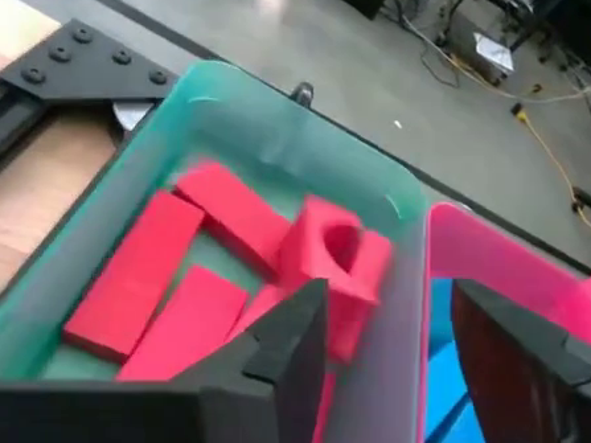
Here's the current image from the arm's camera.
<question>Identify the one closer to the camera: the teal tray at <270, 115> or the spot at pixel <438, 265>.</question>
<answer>The teal tray at <270, 115> is the nearer one.</answer>
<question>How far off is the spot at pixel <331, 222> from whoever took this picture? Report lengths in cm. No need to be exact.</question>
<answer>I'd say 21 centimeters.</answer>
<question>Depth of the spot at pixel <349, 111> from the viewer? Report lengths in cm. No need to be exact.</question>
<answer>About 180 centimeters from the camera.</answer>
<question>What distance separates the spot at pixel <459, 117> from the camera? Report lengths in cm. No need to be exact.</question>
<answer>Roughly 222 centimeters from the viewpoint.</answer>
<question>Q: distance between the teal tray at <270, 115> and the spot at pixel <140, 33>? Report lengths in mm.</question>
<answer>Around 1441 millimeters.</answer>
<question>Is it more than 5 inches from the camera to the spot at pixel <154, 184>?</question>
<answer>yes</answer>
